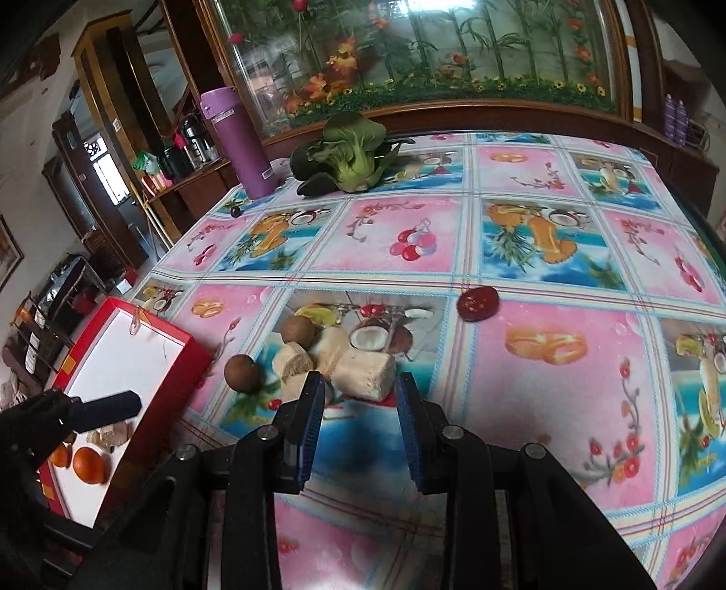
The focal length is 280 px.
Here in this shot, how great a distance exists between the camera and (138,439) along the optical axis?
0.133 metres

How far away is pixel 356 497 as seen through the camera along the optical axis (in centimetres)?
11.2

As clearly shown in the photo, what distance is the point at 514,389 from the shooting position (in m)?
0.127

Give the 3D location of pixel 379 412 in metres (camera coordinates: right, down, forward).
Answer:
(0.010, 0.056, 0.141)

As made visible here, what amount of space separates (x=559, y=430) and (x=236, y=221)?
45.8cm

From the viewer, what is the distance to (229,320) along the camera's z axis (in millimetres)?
229

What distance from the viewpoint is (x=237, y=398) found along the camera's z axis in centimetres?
17.1

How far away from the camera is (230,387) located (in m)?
0.164

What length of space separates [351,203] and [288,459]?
299 millimetres

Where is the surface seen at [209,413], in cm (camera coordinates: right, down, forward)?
(-10.6, 7.5, 16.7)

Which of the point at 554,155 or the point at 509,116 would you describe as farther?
the point at 509,116

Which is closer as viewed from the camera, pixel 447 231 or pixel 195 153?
pixel 447 231

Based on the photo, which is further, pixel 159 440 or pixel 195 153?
pixel 195 153

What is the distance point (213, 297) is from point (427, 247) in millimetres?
214

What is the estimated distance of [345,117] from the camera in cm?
28.9

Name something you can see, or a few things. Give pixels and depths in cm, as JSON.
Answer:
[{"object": "fruit-print tablecloth", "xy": [545, 254], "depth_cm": 18.2}]

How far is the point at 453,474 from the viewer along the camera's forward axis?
0.064 meters

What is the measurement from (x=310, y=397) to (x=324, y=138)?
29.6cm
